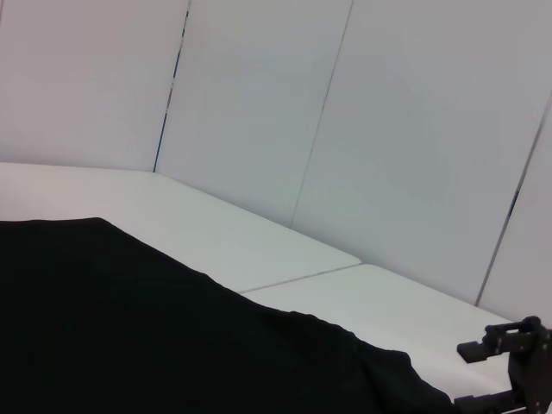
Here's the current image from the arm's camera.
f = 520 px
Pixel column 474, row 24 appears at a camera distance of 33.6 inches.
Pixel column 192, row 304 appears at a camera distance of 22.2 inches.
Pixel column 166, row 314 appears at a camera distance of 20.6 inches.
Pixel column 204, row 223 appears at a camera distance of 35.6 inches.
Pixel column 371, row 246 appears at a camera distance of 37.5 inches.
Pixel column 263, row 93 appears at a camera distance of 41.7 inches.
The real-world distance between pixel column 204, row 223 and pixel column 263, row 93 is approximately 12.5 inches.
